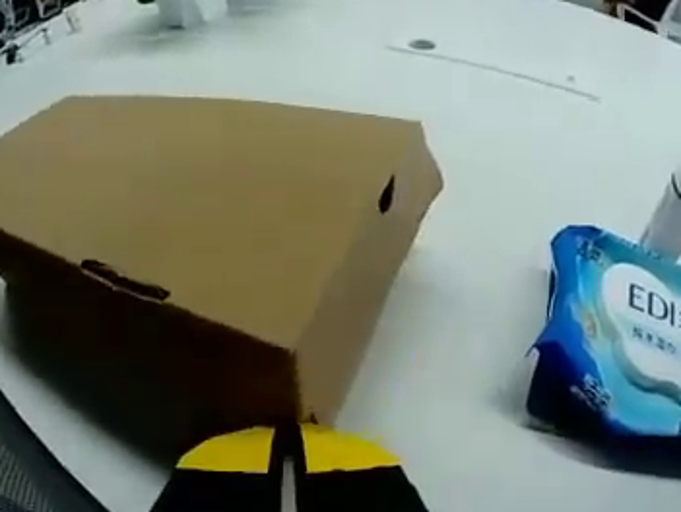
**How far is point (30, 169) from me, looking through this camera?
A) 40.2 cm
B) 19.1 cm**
B

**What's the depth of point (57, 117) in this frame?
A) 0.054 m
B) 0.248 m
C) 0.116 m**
B

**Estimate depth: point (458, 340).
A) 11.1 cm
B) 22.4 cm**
B

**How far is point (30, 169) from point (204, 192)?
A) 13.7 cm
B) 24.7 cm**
A

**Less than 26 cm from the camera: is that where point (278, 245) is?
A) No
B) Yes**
B

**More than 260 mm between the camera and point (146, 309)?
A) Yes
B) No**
B

